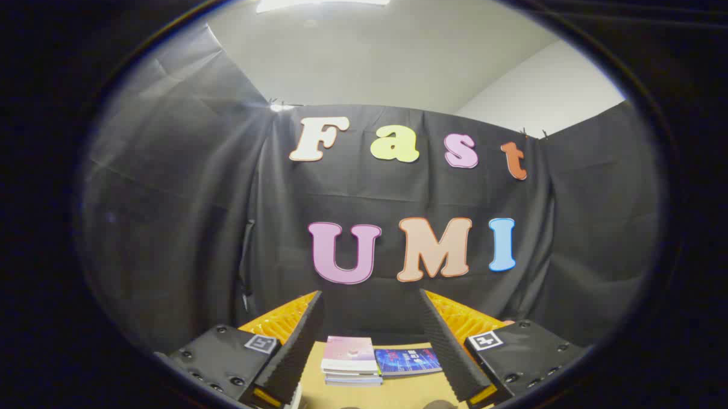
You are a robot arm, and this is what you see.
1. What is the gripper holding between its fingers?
Nothing
2. Who's closer to the camera, pixel [535, 136] or the blue book at [408, 361]? Answer in a sentence.
Of pixel [535, 136] and the blue book at [408, 361], nearest the camera position is the blue book at [408, 361].
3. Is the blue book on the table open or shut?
Shut
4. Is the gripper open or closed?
Open
5. Tell me the distance from the camera to pixel [284, 241]. Give it in inches. Answer in a sentence.
Pixel [284, 241] lies at roughly 33.1 inches from the camera.
6. For the log: distance between the blue book at [408, 361] and the pink cover at [351, 354]? Give it in inches. Answer in a sentence.
The vector from the blue book at [408, 361] to the pink cover at [351, 354] has a length of 7.9 inches.
7. What's the depth of the pink cover at [351, 354] in this frame? Give it in inches. Answer in a sentence.
The z-distance from the camera to the pink cover at [351, 354] is 18.1 inches.
